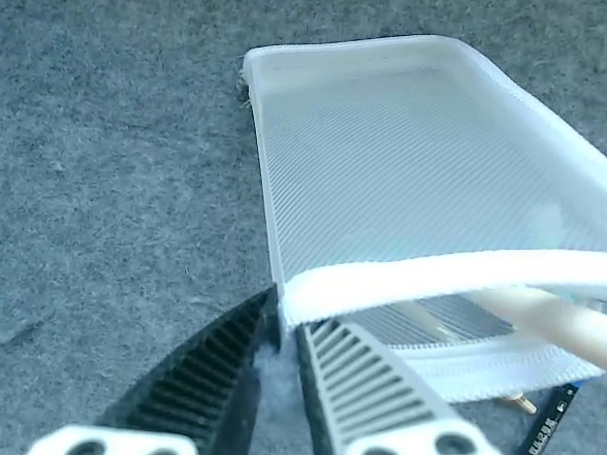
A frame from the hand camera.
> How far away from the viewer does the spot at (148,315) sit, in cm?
28.3 cm or so.
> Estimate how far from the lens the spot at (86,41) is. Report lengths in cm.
About 28.3 cm.
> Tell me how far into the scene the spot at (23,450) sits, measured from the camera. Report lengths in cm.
28.6 cm or so.
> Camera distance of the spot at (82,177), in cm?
28.4 cm, roughly.
